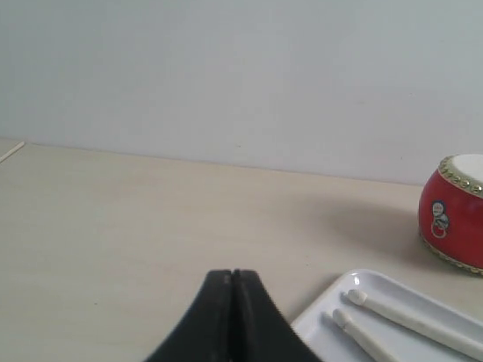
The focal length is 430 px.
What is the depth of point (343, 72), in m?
0.62
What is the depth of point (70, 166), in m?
0.65
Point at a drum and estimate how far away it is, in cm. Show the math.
Position in the image: (471, 214)
Opposite edges: (466, 155), (466, 269)
Size in the image = 269 - 155 = 114 px
Physical size ≈ 13.4 cm
Distance from the camera = focal length * physical size / size in the image = 430 * 13.4 / 114 = 50.5 cm
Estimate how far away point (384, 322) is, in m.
0.41
